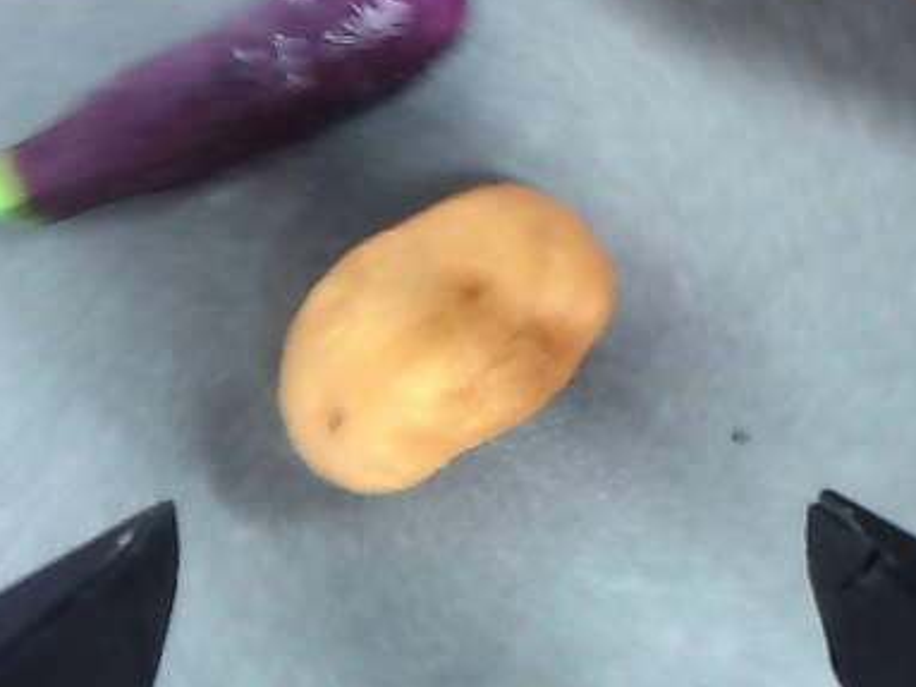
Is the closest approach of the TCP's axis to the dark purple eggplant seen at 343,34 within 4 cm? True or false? False.
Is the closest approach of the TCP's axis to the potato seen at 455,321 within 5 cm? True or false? True.
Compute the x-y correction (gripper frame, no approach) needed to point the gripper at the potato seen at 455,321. 1.0 cm left / 2.3 cm down.
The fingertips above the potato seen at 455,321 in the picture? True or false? False.
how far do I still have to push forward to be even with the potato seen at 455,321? 13.2 cm.
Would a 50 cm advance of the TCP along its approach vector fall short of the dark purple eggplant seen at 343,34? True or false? False.
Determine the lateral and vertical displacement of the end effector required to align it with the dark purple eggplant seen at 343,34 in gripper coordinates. 4.3 cm left / 3.8 cm up.
